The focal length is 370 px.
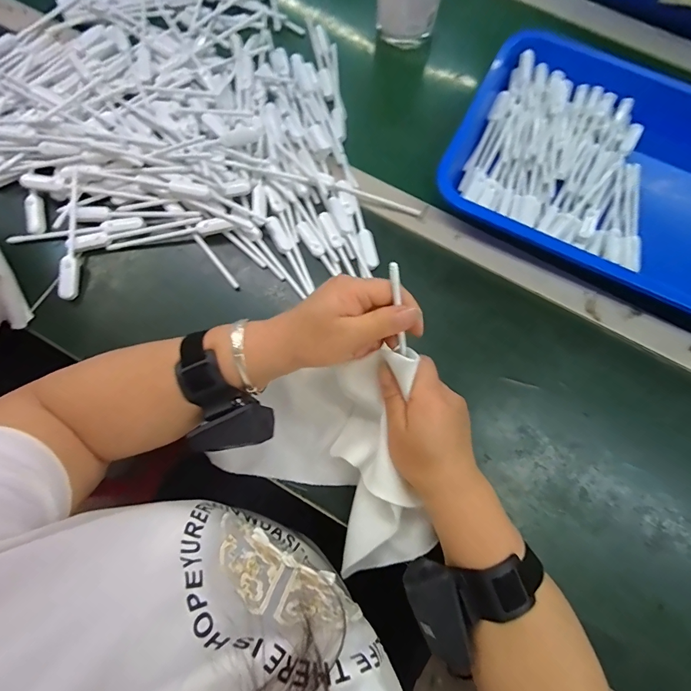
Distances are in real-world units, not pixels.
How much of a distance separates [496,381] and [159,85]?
518 mm

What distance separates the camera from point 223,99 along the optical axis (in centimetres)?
42.6

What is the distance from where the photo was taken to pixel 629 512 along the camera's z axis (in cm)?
34.5

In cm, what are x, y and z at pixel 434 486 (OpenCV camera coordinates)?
(6.5, 10.4, 27.6)

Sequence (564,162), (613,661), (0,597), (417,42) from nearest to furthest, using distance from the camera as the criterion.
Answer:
(0,597), (613,661), (564,162), (417,42)

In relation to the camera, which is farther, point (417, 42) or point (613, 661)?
point (417, 42)

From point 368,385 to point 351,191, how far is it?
0.229 metres

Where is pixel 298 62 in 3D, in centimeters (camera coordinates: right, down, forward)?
(-5.9, -35.2, 46.7)

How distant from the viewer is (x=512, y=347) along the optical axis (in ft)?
1.300

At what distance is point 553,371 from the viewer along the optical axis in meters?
0.376

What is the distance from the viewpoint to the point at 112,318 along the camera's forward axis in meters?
0.393

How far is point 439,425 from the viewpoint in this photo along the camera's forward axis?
27.6 centimetres

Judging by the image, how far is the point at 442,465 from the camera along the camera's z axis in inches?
10.73

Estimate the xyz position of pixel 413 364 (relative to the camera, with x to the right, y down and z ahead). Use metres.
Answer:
(0.051, 0.014, 0.280)

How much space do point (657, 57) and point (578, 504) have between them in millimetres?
583

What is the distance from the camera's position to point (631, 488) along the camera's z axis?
1.150 feet

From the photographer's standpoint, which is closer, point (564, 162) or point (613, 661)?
point (613, 661)

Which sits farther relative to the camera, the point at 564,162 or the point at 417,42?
the point at 417,42

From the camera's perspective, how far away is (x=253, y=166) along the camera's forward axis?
41.5cm

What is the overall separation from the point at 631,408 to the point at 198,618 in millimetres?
403

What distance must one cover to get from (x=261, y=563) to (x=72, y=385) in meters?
0.207

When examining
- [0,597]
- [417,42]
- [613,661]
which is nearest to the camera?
[0,597]

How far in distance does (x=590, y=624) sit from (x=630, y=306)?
0.307 metres
